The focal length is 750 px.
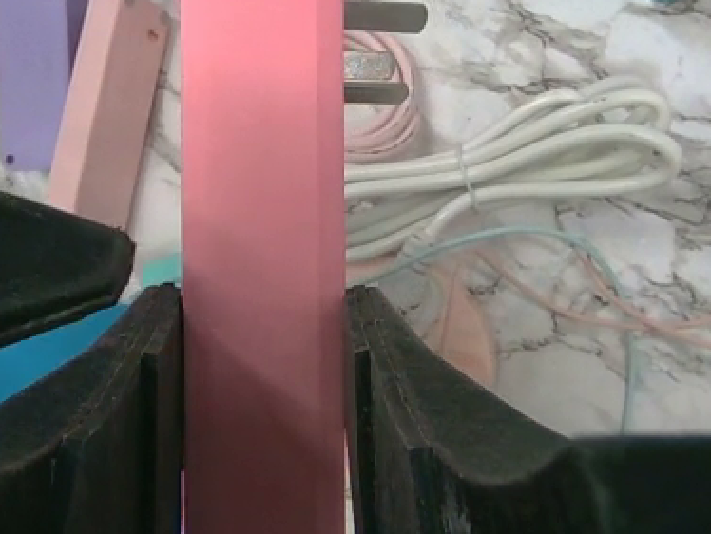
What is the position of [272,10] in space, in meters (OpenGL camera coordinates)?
(-0.015, 0.046, -0.130)

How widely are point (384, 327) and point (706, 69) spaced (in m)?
0.30

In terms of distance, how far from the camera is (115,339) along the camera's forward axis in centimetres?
11.1

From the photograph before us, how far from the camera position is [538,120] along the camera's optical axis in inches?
11.81

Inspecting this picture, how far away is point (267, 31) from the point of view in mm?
130

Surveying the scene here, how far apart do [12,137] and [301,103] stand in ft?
1.19

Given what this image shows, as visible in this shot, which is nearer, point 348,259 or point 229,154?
point 229,154

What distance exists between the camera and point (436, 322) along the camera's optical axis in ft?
1.12

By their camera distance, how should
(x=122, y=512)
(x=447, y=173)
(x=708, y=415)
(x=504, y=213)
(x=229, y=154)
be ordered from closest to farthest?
1. (x=122, y=512)
2. (x=229, y=154)
3. (x=447, y=173)
4. (x=708, y=415)
5. (x=504, y=213)

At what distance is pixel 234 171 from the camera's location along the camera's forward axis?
0.426 feet

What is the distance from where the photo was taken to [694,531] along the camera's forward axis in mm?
33

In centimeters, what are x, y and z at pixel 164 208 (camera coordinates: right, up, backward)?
(-11.4, 3.5, -43.7)

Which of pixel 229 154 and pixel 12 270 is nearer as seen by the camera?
pixel 12 270

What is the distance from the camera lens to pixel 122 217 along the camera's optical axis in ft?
1.43

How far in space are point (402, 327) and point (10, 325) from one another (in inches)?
2.28

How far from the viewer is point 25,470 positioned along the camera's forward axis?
57 mm

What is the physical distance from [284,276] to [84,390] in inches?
1.83

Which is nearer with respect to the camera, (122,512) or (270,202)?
(122,512)

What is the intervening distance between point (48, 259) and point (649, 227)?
30.6 centimetres

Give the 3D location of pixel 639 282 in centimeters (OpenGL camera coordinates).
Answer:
(12.9, -0.6, -35.2)

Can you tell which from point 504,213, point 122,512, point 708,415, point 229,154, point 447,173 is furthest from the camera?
point 504,213

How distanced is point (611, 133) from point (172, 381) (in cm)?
22.1

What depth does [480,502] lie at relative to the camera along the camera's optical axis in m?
0.05
